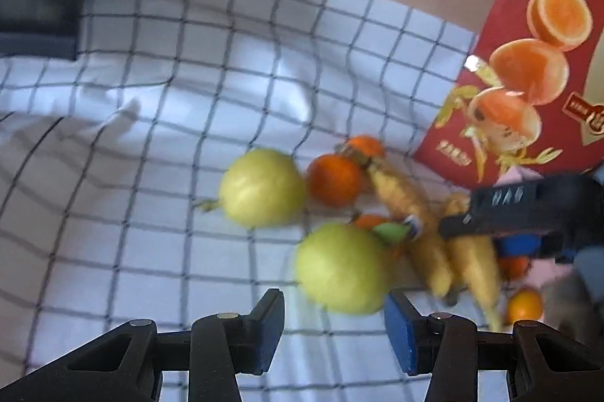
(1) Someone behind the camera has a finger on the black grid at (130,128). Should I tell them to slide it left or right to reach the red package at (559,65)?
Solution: right
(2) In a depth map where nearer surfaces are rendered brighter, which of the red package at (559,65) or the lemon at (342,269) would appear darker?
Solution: the red package
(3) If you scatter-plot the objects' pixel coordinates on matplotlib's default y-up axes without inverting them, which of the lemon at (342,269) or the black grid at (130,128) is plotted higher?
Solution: the lemon
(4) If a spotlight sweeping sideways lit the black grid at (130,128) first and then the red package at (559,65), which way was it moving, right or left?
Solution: right
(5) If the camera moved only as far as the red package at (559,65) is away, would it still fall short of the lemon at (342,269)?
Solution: no
